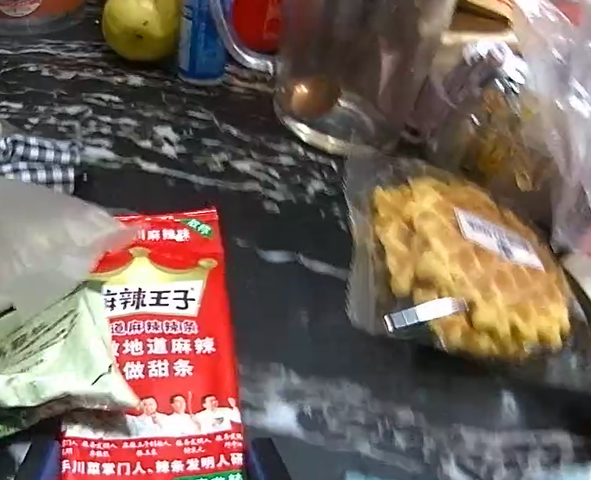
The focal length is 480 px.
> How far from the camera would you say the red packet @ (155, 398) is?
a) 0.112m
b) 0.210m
a
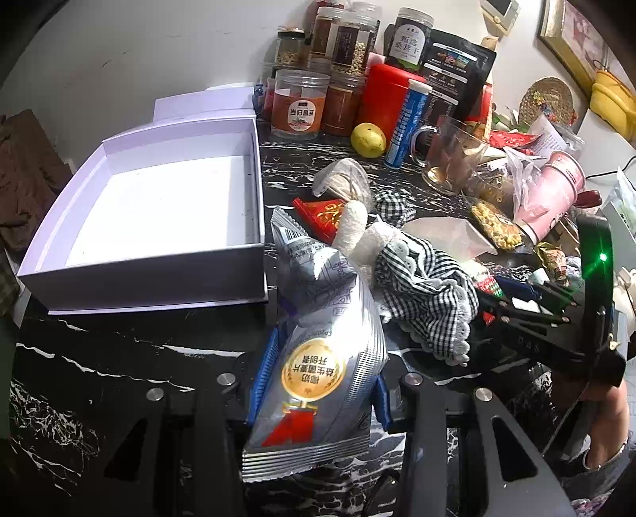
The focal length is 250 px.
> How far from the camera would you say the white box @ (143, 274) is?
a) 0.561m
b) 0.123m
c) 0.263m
b
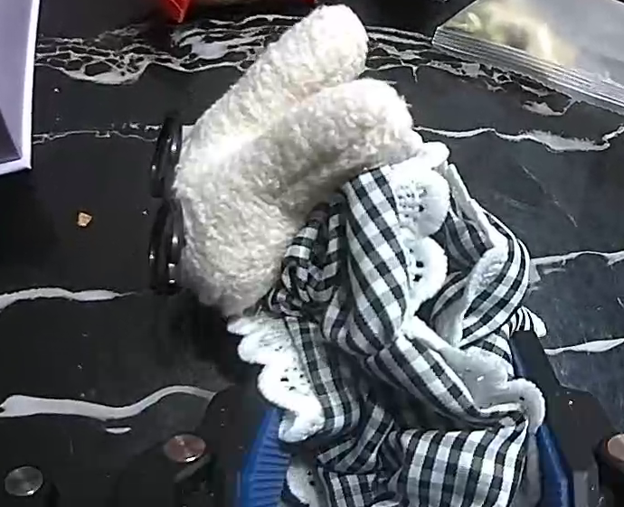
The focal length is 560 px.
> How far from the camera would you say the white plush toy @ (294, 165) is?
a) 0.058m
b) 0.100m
b
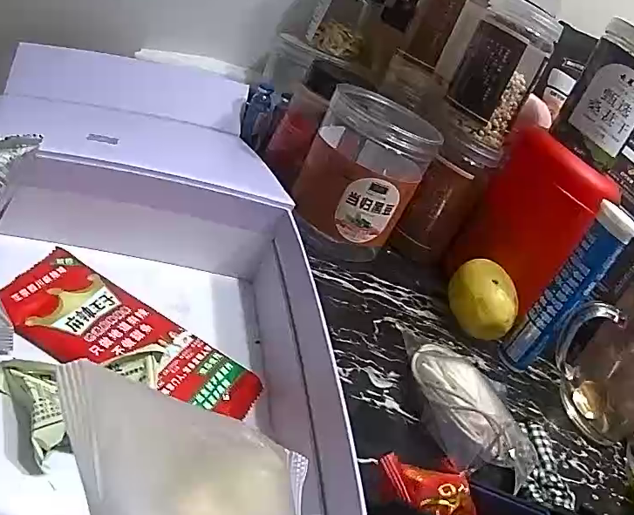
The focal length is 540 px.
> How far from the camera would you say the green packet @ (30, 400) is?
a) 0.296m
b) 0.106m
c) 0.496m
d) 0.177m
d
